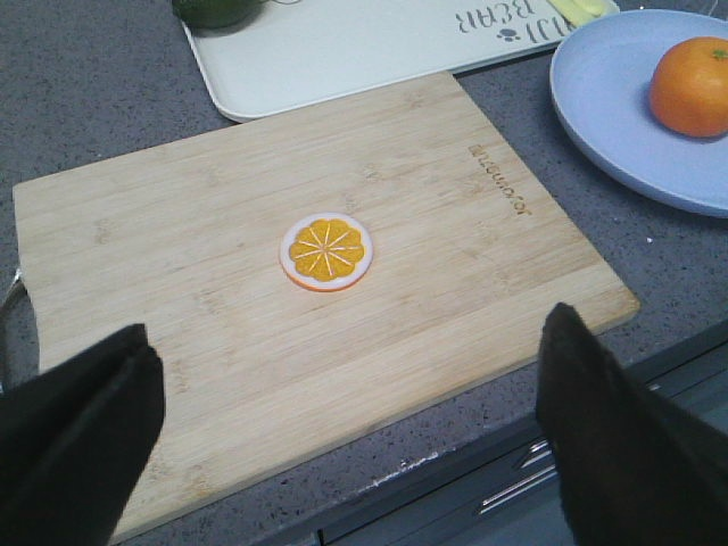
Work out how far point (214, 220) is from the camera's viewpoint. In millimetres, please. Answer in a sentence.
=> It's roughly 356mm from the lens.
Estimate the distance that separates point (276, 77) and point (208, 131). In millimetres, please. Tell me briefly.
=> approx 79mm
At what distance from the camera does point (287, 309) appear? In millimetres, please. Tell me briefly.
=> 319mm, roughly.
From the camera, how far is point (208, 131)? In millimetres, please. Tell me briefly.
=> Roughly 424mm.
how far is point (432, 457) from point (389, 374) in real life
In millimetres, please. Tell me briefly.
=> Just about 46mm.
